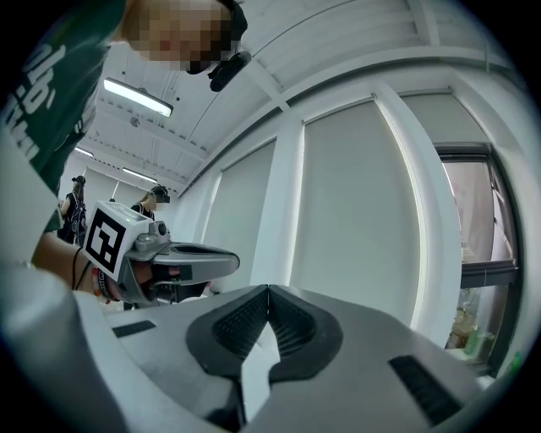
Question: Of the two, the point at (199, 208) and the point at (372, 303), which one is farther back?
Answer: the point at (199, 208)

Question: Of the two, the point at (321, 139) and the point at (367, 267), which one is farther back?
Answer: the point at (321, 139)

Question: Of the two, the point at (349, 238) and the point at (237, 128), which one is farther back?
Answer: the point at (237, 128)

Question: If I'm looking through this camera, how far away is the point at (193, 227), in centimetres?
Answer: 196.4 centimetres

